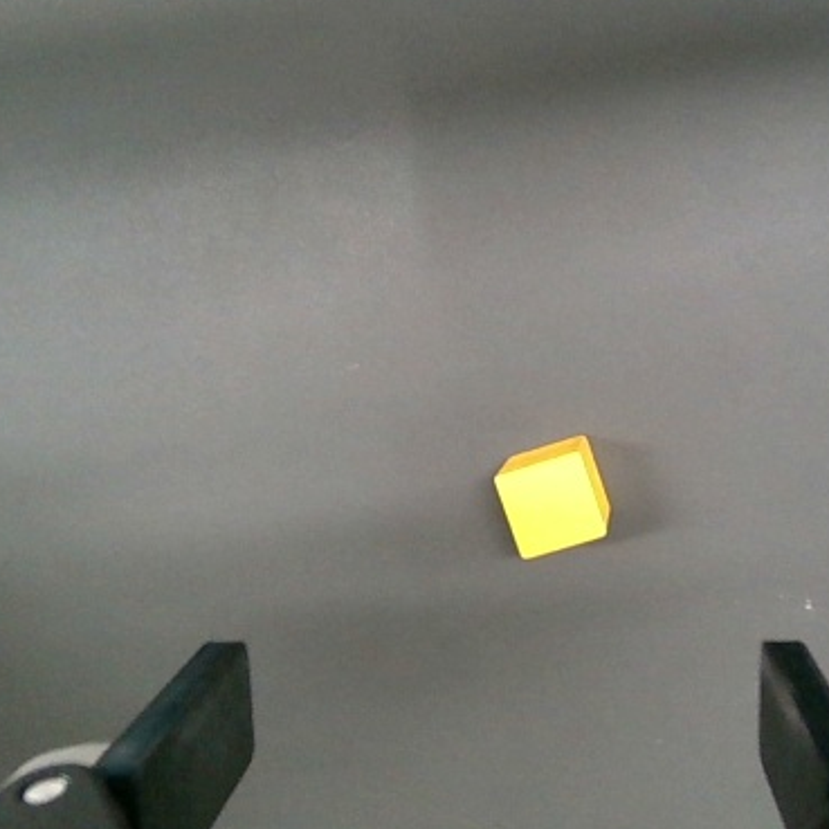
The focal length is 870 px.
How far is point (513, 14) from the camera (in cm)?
50.3
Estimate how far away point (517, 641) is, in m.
0.543
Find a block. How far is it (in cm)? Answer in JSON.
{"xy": [553, 499], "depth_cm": 48.1}
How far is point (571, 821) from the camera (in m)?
0.552
